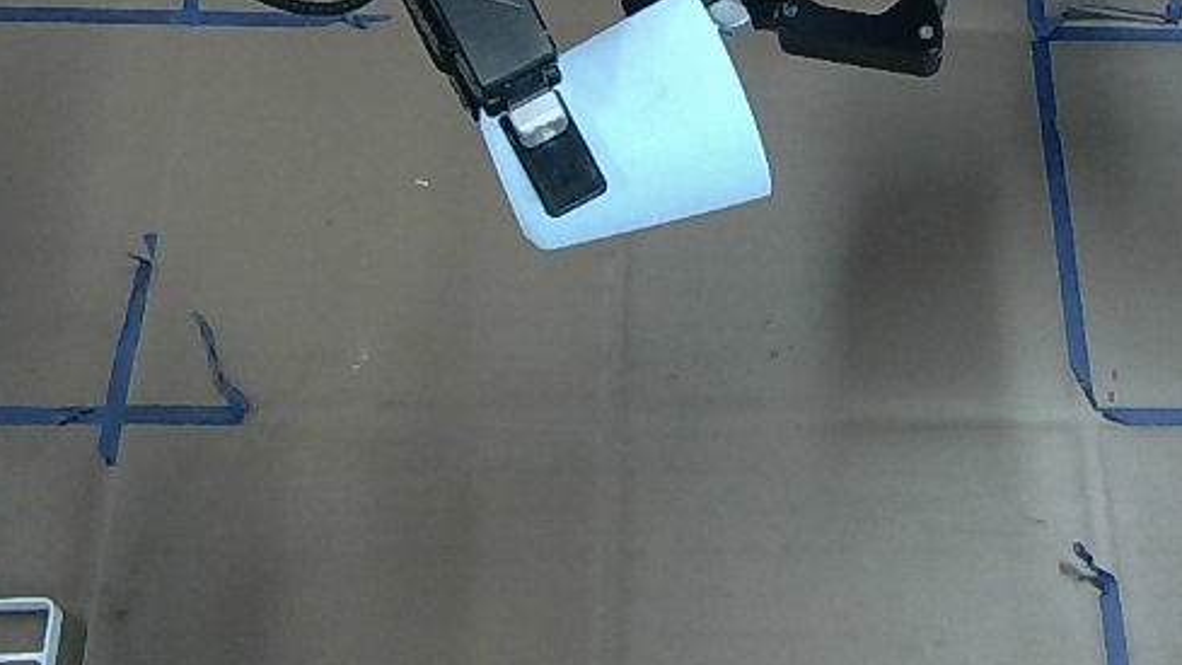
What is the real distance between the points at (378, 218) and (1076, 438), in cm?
38.5
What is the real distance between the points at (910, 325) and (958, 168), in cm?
10.0
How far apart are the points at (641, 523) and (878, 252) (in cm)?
19.3
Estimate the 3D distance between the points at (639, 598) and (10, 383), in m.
0.336
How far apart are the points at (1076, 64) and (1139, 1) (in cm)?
5.8
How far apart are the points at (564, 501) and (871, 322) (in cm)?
18.5
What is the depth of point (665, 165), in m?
0.568
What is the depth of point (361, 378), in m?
0.861
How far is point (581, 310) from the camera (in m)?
0.879
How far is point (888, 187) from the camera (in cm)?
93.0
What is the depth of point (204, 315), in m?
0.868
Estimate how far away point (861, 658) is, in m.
0.799
